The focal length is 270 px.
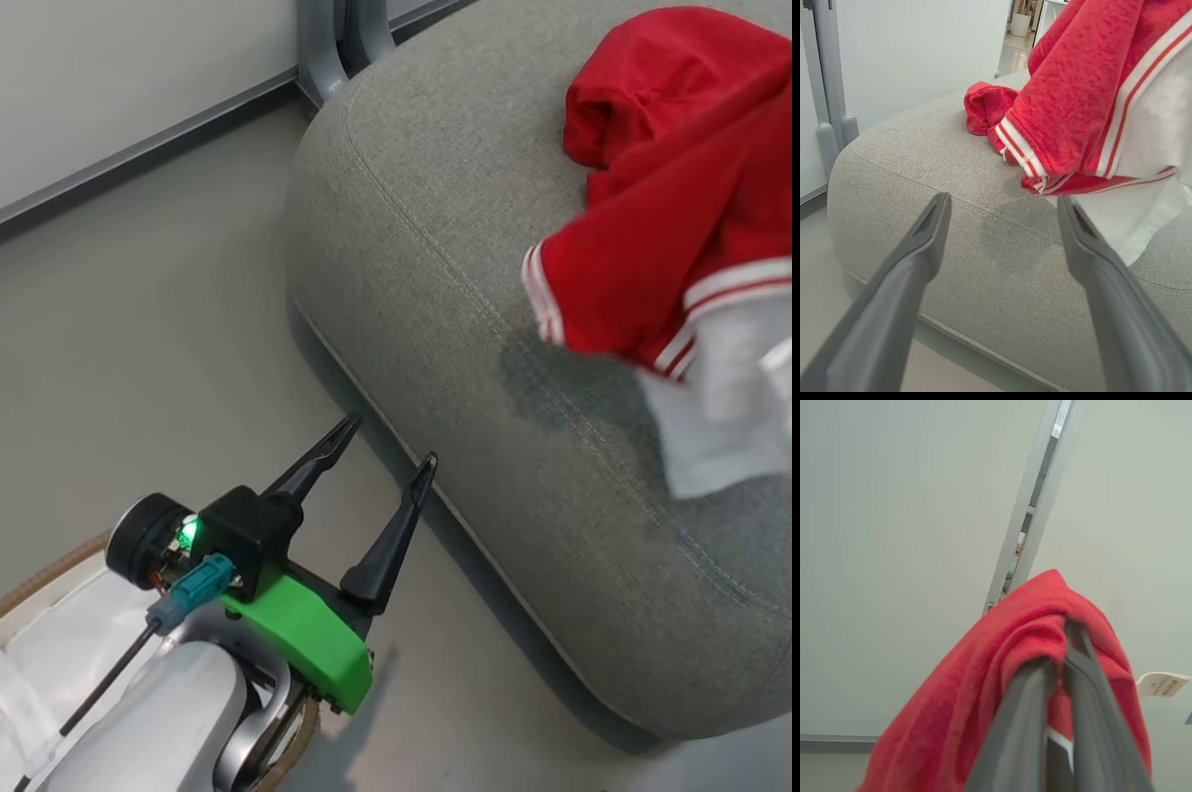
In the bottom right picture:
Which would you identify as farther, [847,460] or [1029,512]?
[1029,512]

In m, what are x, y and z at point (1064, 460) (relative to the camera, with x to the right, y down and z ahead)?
(0.160, -0.320, 0.605)

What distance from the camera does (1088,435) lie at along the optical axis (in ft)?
1.94

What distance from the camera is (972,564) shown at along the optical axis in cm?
66.6

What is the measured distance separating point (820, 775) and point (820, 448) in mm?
695

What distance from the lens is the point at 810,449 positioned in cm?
53.1

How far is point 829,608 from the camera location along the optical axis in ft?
2.12

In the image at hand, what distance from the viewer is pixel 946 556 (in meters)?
0.65

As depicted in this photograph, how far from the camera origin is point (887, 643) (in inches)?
27.43

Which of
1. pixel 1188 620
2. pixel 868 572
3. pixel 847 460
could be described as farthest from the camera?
pixel 1188 620

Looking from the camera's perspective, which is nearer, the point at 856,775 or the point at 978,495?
the point at 978,495

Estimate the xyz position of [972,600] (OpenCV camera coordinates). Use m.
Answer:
(-0.058, 0.013, 0.698)

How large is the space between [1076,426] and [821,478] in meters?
0.53

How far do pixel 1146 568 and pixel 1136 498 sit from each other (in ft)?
0.70

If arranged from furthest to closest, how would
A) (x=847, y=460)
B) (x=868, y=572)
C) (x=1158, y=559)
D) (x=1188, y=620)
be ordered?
(x=1188, y=620), (x=1158, y=559), (x=868, y=572), (x=847, y=460)

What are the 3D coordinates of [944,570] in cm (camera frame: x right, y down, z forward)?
(-11.6, -6.0, 65.9)

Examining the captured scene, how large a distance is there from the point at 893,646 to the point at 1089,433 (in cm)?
68.9

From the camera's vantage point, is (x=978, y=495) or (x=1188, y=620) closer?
(x=978, y=495)

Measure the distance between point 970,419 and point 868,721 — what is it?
767mm

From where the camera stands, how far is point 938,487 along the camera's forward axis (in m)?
0.59

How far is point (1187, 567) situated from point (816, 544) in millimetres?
980

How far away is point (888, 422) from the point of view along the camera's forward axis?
1.745 ft

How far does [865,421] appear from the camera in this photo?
1.725 ft
